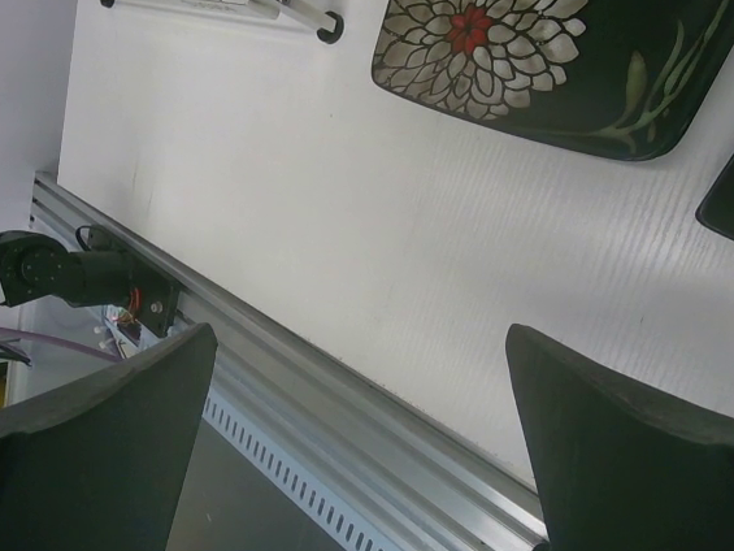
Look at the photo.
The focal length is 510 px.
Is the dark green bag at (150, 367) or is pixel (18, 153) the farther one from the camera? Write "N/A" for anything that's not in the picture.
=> N/A
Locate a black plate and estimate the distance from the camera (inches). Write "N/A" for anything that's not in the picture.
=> (555, 48), 11.2 inches
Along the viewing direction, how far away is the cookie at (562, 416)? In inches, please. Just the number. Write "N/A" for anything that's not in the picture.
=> N/A
